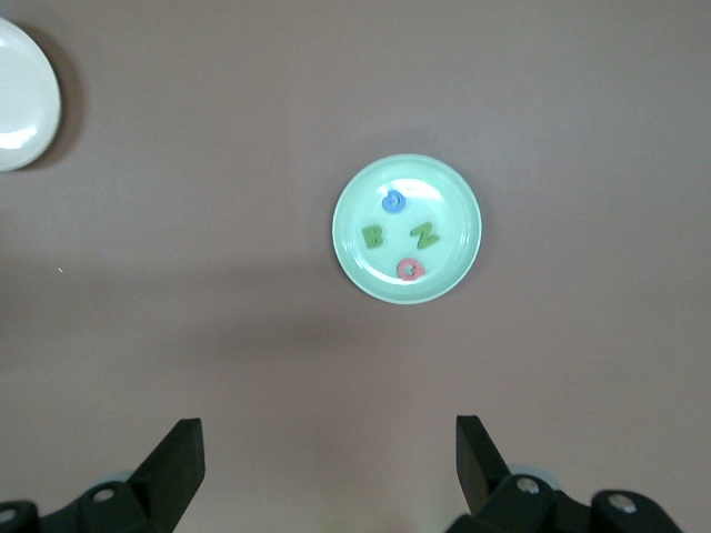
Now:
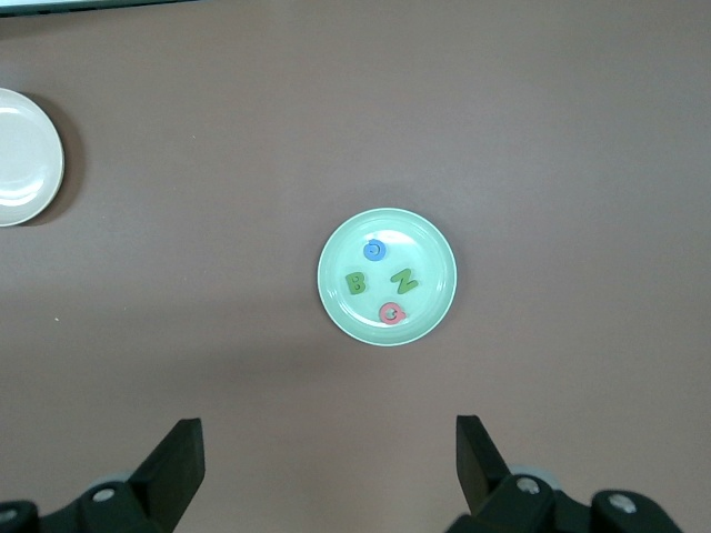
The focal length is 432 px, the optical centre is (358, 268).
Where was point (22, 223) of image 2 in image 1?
[21, 168]
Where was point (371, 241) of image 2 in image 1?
[390, 192]
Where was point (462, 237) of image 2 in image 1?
[489, 188]
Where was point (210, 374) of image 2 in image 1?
[219, 330]
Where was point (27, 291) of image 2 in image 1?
[28, 240]
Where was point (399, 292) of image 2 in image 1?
[419, 247]
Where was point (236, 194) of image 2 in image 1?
[245, 139]
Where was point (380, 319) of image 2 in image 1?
[398, 275]
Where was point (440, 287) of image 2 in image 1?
[463, 240]
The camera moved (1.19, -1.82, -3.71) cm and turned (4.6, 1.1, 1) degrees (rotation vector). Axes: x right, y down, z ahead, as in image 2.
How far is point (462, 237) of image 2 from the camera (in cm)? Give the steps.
Same point in image 1: (489, 188)
Lens distortion: small
Corrected for the turn = (489, 188) rotated by (-4.6, -1.1, -1) degrees = (477, 222)
Disparity in x = 477 - 462 = 15 px
Pixels from centre = 477 - 358 = 119 px
Depth = (focal length * move right - pixels from centre * move ahead) / disparity = (432 * 1.19 - 119 * (-3.71)) / 15 = (514.08 - (-441.49)) / 15 = 955.57 / 15 = 63.7 cm
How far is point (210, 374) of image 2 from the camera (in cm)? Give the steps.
Same point in image 1: (219, 330)
Lens distortion: small
Corrected for the turn = (219, 330) rotated by (-4.6, -1.1, -1) degrees = (209, 369)
Disparity in y = 369 - 374 = -5 px, too small to triangulate
Depth ≈ 65.8 cm
